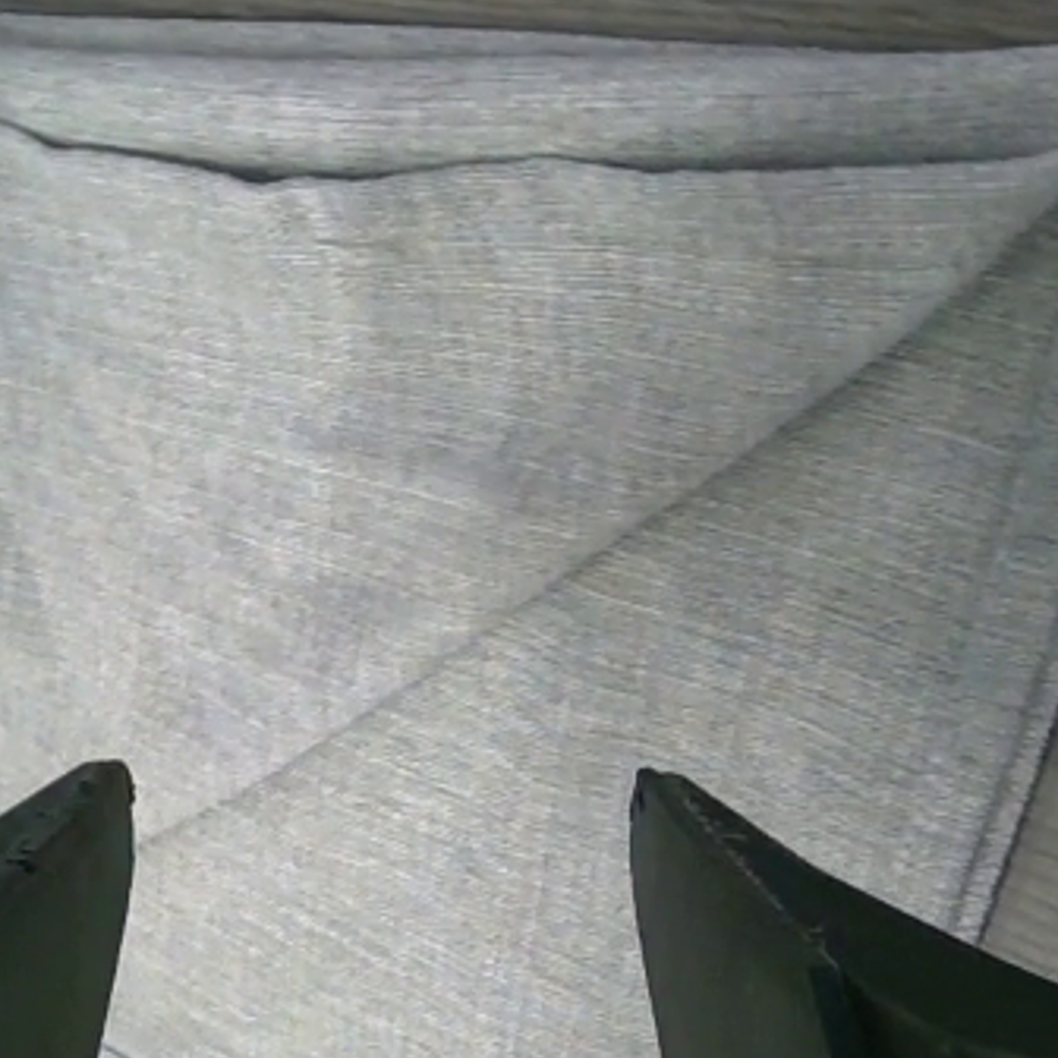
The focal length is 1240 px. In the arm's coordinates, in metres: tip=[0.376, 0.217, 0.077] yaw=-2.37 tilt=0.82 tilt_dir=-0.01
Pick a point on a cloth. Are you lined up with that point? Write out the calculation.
Cloth: at (410, 436)
Going straight down, the gripper lands at: (616, 662)
Offset right in the picture ≈ -0.039 m
Offset up in the picture ≈ 0.032 m
Picture right, in the arm's axes = (cos(yaw), sin(yaw)) = (cos(-2.37), sin(-2.37)) = (-0.717, -0.697)
Picture up, in the arm's axes = (-sin(yaw), cos(yaw)) = (0.697, -0.717)
Move = offset right × picture right + offset up × picture up = -0.039 × (-0.717, -0.697) + 0.032 × (0.697, -0.717) = (0.050, 0.004) m
New position = tip + move = (0.376, 0.217) + (0.050, 0.004) = (0.426, 0.221) m
Length of the move = √(0.050² + 0.004²) = 0.050 m
Lined up (within 0.02 m)? 0.050 ≥ 0.02, so no
